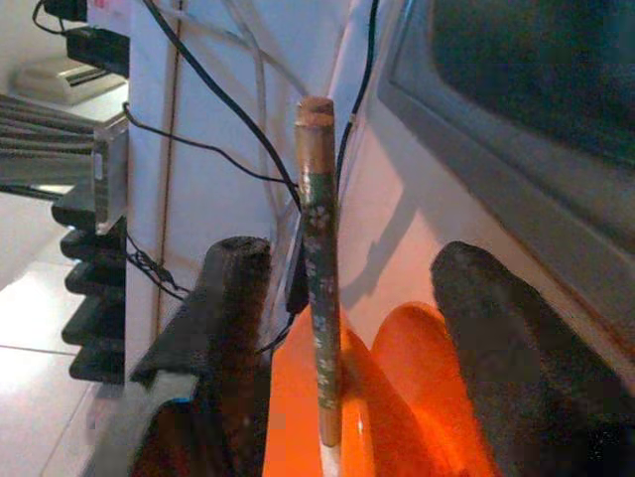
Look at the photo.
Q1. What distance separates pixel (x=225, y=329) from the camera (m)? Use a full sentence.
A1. From where the picture was taken, pixel (x=225, y=329) is about 0.067 m away.

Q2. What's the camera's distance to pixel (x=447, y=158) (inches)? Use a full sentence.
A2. The z-distance from the camera to pixel (x=447, y=158) is 8.5 in.

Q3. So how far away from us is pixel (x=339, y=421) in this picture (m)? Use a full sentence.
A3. The estimated depth of pixel (x=339, y=421) from the camera is 0.117 m.

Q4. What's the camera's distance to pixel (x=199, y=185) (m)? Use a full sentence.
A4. The z-distance from the camera to pixel (x=199, y=185) is 0.453 m.

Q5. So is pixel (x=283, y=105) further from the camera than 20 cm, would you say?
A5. Yes

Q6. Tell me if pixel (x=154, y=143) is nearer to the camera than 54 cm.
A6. Yes

